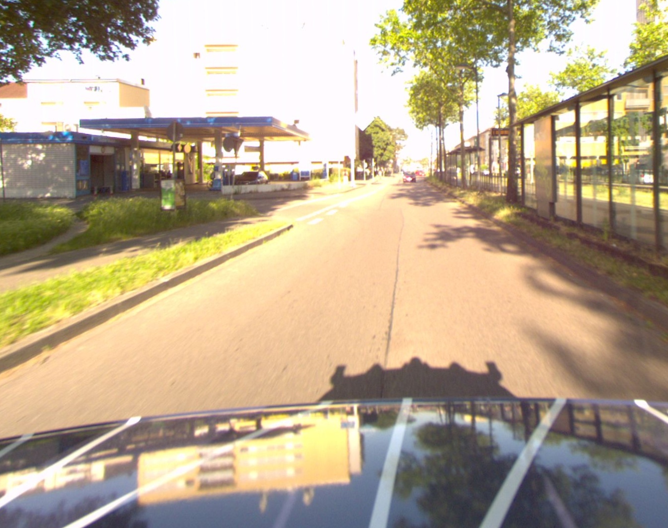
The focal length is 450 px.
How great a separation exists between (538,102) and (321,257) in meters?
44.9

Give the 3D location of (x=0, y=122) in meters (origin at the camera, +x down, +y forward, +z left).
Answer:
(-16.72, 56.90, 37.54)

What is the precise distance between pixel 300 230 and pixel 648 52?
955 inches

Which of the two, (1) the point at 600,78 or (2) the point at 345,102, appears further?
(2) the point at 345,102

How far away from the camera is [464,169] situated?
83.5 feet

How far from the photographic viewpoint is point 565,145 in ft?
26.3

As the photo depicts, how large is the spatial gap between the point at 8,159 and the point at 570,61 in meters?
41.4

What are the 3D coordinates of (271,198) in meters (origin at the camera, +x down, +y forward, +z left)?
(-3.95, 27.45, 3.45)

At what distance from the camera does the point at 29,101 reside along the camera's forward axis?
67.7 metres

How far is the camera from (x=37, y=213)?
47.1ft

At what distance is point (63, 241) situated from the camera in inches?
489

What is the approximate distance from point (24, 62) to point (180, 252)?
1626 cm

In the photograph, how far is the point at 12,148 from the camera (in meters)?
30.9

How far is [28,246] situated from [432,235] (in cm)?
864

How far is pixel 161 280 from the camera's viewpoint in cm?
714

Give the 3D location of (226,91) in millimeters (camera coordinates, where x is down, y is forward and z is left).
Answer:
(-23294, 61330, 14270)

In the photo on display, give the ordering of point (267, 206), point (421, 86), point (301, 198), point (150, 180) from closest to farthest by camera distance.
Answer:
point (267, 206) → point (301, 198) → point (421, 86) → point (150, 180)

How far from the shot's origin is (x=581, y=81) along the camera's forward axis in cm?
3250

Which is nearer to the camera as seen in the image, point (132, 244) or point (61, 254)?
point (61, 254)

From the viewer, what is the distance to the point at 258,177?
34.9 m

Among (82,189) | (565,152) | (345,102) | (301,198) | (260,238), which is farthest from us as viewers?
(345,102)

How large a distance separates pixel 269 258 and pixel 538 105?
45.5 metres

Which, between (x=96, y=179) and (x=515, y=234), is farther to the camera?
(x=96, y=179)
